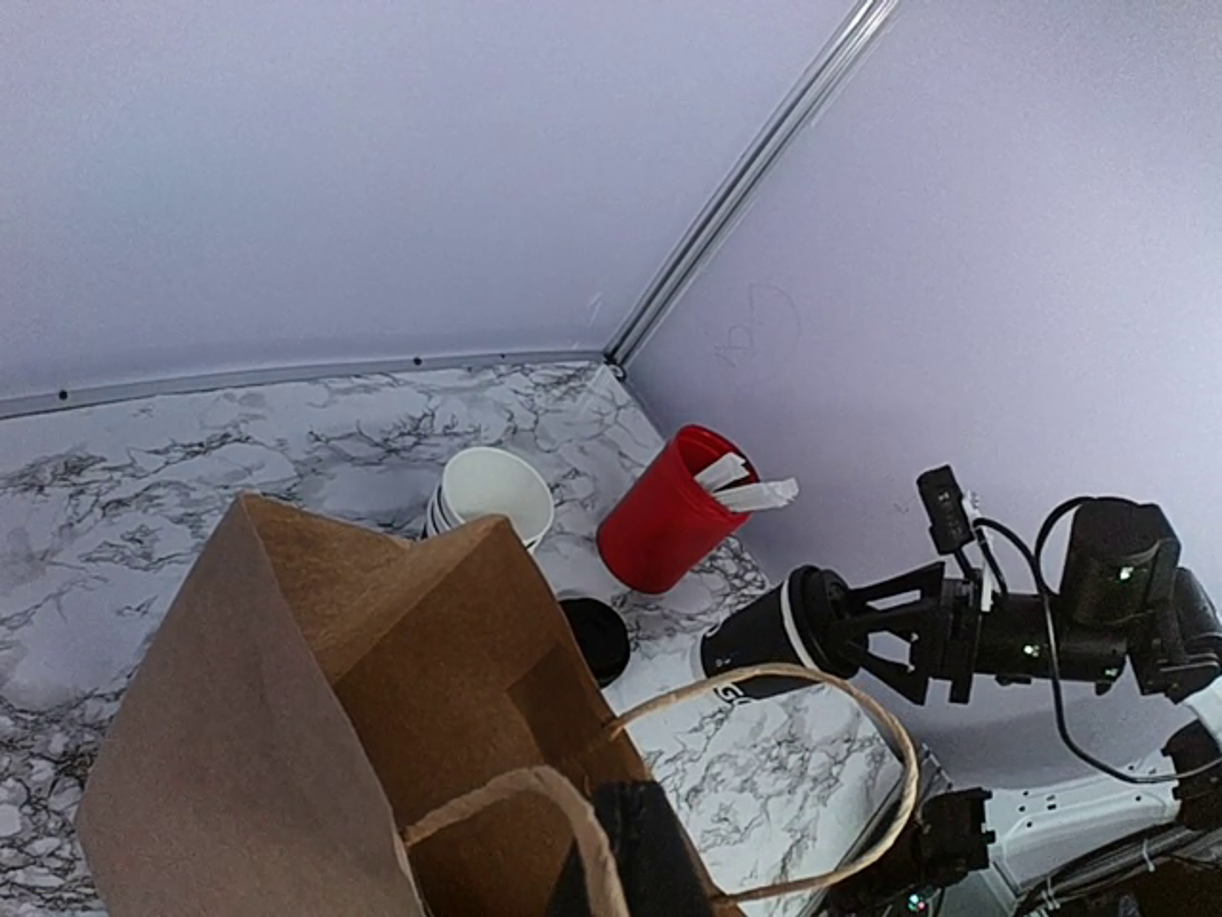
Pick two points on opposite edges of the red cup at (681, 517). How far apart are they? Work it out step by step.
Real size ≈ 10.0 cm
Edges: (641, 477), (713, 549)
Apparent size = sqrt((713 - 641)^2 + (549 - 477)^2) = 102 px
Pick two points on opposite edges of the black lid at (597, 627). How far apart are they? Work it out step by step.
Real size ≈ 7.8 cm
Edges: (585, 598), (619, 676)
Apparent size = sqrt((619 - 585)^2 + (676 - 598)^2) = 85 px
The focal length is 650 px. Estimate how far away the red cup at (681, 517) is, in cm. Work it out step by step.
Depth = focal length * real size / apparent size = 650 * 10.0 / 102 = 63.7 cm
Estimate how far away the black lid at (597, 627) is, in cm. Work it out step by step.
Depth = focal length * real size / apparent size = 650 * 7.8 / 85 = 59.6 cm
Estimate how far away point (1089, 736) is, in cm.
59.4
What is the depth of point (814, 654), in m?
0.40
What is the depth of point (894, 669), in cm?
37.3
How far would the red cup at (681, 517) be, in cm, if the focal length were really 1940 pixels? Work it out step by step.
Depth = focal length * real size / apparent size = 1940 * 10.0 / 102 = 190.2 cm
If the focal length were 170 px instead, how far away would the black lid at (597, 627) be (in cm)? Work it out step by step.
Depth = focal length * real size / apparent size = 170 * 7.8 / 85 = 15.6 cm
